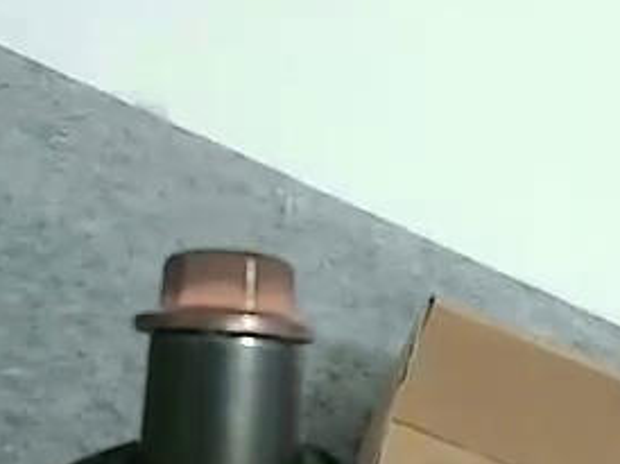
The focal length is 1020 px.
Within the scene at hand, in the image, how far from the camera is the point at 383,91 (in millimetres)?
461

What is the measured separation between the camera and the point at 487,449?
0.345 metres

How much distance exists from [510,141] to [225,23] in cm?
13.9

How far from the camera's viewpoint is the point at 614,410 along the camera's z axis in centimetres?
32.8

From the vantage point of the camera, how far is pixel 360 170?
1.570 ft

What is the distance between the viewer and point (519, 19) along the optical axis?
0.433 m

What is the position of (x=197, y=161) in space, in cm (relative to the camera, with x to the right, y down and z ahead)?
(-5.1, -3.2, 46.8)

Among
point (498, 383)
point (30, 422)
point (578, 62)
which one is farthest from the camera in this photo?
point (578, 62)

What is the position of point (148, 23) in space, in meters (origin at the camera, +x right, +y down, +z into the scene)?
(-0.076, -0.097, 0.478)

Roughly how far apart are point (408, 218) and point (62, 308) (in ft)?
0.633

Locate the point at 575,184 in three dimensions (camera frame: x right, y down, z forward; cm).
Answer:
(11.6, -2.1, 45.4)

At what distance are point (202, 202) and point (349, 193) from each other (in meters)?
0.080

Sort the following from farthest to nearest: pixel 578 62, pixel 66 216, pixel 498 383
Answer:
pixel 578 62 > pixel 66 216 > pixel 498 383

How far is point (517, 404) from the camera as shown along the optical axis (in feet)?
1.096

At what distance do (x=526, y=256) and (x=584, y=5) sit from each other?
11.5cm

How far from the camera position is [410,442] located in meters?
0.342

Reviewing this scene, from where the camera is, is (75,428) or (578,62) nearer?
(75,428)

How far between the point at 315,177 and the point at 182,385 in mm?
372

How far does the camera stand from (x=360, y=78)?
46.1 centimetres

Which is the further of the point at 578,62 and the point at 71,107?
the point at 71,107

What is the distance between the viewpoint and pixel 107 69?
49.4 cm

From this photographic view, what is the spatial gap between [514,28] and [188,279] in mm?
340

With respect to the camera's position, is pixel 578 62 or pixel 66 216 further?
pixel 578 62
